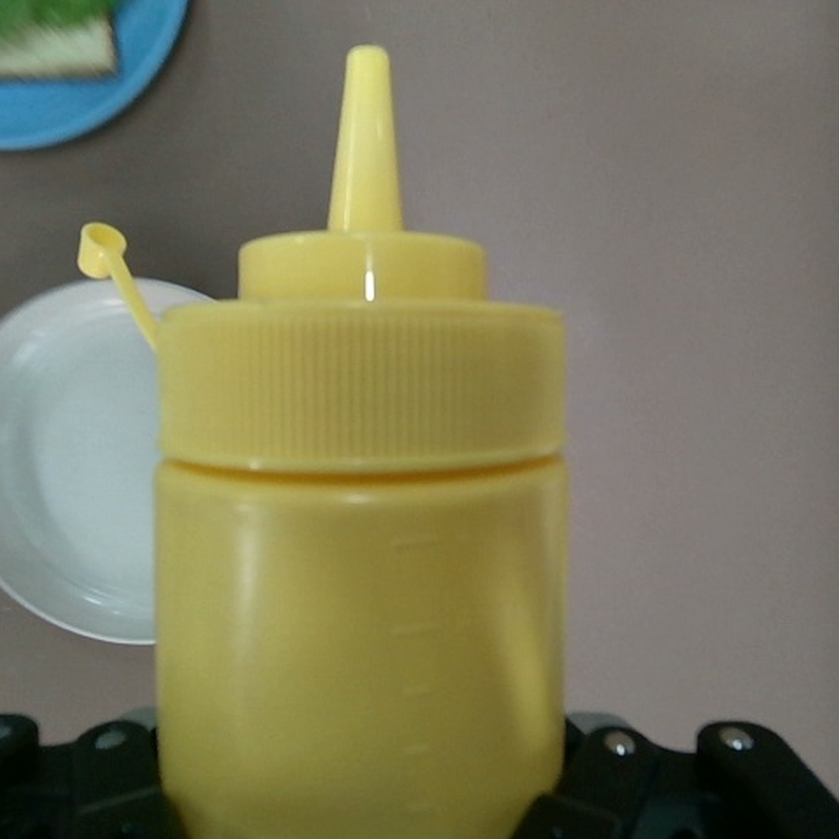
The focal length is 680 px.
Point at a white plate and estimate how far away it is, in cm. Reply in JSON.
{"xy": [51, 411], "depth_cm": 37.0}
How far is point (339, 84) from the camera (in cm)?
36.1
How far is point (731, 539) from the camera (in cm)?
40.9
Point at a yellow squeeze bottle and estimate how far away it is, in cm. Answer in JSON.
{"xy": [362, 502], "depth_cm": 7.7}
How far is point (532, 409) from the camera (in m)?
0.087
